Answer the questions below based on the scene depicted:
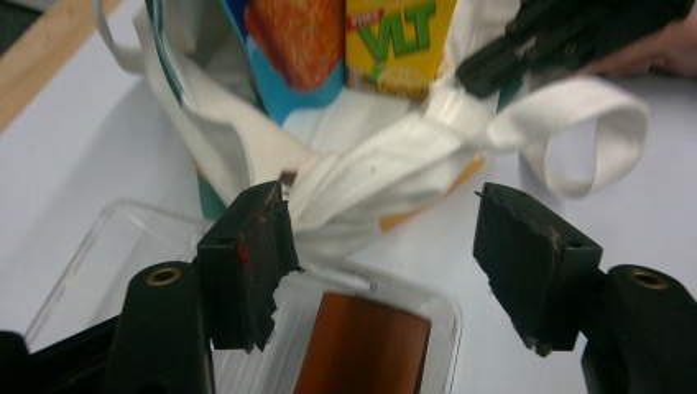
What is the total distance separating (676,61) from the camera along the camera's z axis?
0.806ft

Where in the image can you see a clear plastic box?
[439,340]

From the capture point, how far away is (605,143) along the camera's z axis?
194 mm

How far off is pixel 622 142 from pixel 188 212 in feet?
0.860

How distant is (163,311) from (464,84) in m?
0.246

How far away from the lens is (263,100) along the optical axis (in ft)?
0.748

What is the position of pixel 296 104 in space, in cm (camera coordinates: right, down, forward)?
(-3.8, -6.9, 26.2)

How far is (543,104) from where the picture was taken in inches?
6.68

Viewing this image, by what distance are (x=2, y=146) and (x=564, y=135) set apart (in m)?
0.414

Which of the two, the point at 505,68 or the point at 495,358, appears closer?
the point at 495,358

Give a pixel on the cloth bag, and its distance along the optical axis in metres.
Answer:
(362,168), 0.164 metres

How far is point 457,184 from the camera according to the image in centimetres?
23.9

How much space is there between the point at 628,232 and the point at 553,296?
8.41 inches

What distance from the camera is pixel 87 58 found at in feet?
0.975

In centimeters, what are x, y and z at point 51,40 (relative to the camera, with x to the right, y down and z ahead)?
(-27.8, -14.8, 33.2)

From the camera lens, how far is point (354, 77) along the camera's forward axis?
26.5 cm

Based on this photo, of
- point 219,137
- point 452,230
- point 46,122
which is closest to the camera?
point 219,137

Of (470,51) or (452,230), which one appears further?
(470,51)

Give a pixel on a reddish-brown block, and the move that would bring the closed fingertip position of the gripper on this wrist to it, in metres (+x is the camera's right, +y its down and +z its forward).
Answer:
(362, 345), offset (-0.004, 0.059, 0.034)

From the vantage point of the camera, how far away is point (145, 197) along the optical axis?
243mm
